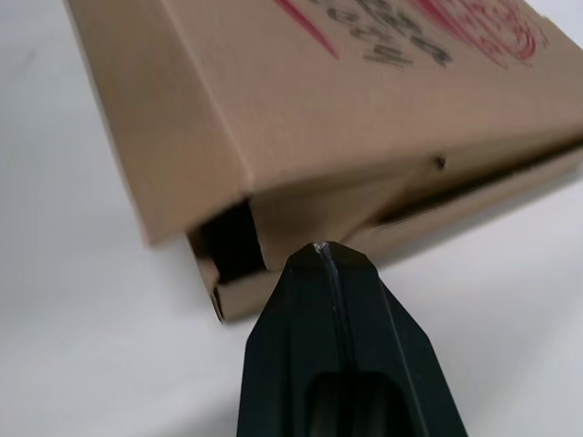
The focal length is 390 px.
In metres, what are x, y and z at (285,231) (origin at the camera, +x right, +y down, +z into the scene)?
(-0.002, 0.003, 0.091)

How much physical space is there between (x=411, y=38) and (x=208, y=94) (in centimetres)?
8.2

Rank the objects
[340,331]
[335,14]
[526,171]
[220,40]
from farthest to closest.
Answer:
[526,171] → [335,14] → [220,40] → [340,331]

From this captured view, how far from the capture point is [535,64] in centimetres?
15.8

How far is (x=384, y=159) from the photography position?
3.46 inches

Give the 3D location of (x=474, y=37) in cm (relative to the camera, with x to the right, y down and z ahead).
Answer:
(7.1, -7.0, 15.0)

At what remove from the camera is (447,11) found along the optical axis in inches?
6.06

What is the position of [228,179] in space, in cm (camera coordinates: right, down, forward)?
(-1.2, -0.7, 7.4)

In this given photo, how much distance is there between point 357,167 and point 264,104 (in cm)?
2.4

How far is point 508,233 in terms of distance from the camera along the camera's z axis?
187 mm

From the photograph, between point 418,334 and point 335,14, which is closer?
point 418,334

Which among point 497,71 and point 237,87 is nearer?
point 237,87

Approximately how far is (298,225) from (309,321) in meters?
0.031

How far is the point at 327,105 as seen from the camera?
8.9 centimetres

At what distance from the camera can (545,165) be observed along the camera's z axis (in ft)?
0.536

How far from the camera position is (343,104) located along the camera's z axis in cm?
9.2

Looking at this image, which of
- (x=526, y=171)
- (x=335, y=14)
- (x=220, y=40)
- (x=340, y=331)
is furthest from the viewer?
(x=526, y=171)

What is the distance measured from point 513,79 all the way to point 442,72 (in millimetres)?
40

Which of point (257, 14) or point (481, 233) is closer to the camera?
point (257, 14)

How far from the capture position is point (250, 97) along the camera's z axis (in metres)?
0.083

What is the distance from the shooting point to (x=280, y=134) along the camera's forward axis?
7.8cm

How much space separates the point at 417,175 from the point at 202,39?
0.064m
